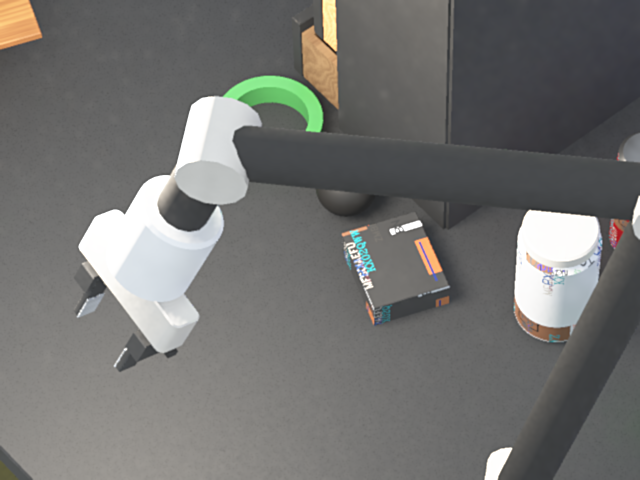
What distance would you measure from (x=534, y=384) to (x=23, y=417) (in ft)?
1.484

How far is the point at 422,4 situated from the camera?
2.300 m

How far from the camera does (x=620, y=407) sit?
2.414 metres

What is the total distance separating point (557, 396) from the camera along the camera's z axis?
2048mm

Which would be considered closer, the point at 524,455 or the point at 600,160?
the point at 600,160

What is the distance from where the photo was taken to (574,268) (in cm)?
236.0

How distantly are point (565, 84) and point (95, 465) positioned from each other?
0.546 metres

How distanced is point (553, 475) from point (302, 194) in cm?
50.3

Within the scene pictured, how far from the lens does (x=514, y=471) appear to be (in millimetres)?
2152

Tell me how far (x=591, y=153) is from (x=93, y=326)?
1.623 ft

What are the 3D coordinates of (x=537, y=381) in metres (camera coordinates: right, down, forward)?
(0.193, 0.125, 2.432)

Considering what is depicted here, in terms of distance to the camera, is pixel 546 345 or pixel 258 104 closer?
pixel 546 345

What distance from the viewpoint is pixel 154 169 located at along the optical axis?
8.446 ft

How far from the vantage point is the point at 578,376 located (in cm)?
201.4

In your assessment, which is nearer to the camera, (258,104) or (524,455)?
(524,455)

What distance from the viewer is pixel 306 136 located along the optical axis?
6.296ft

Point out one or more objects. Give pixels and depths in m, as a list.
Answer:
- jar (555,272): 2.360 m

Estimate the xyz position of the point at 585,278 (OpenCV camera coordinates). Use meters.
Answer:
(0.230, 0.033, 2.376)
